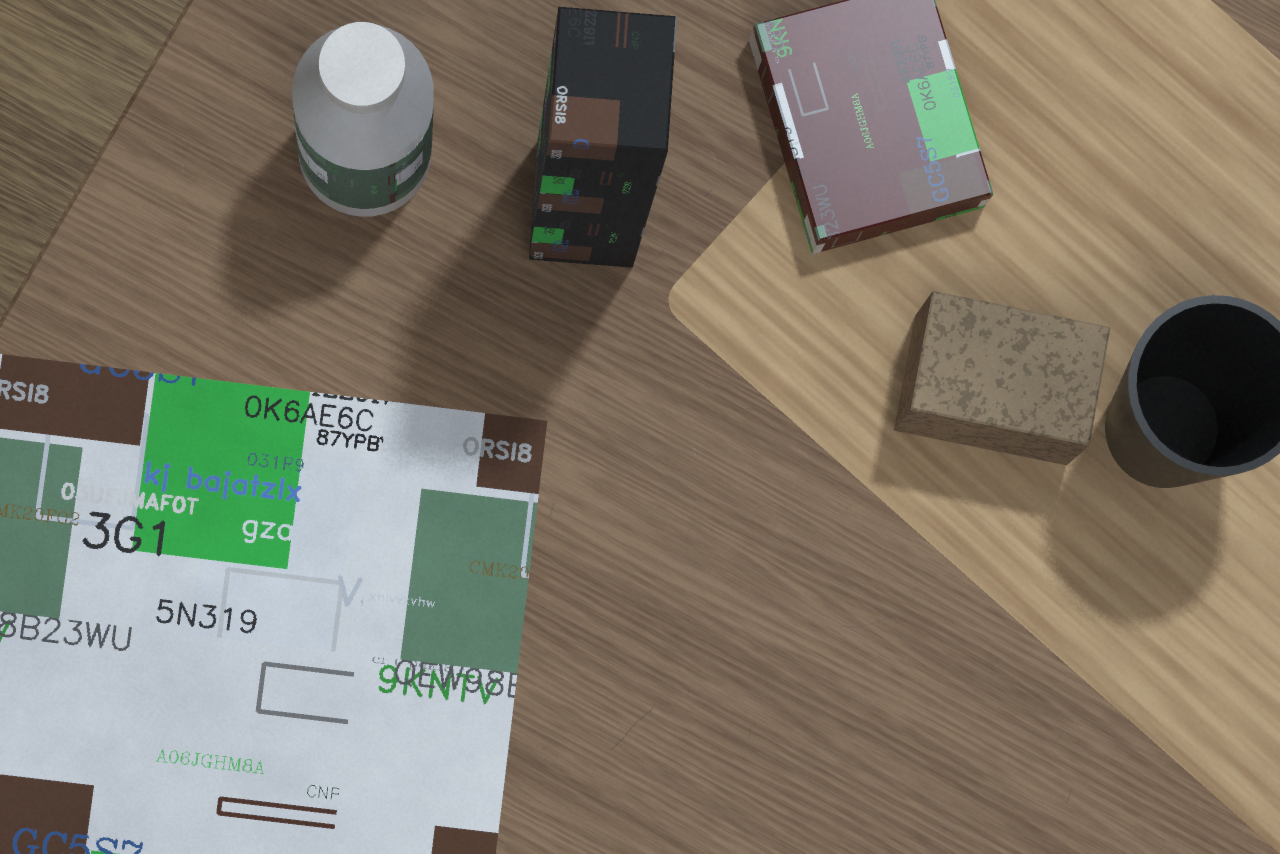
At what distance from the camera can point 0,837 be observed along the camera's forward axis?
1528 mm

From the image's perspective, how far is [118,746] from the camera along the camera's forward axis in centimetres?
153.6

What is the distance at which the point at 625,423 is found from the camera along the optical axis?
156.5cm

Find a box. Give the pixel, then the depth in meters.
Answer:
[1002, 378], 1.521 meters

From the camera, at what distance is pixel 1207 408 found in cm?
157.5

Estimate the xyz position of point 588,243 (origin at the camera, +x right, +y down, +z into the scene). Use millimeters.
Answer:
(-19, -68, 1533)

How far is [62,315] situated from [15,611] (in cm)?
11.4

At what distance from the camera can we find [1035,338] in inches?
60.01

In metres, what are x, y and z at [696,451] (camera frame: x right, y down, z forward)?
(0.022, 0.009, 1.565)

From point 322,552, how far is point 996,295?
0.277 metres

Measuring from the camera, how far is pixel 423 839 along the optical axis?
1.537 m

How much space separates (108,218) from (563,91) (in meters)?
0.266

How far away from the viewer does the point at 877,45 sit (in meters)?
1.565

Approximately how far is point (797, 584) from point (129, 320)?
0.273 metres

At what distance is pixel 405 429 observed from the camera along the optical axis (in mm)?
1560
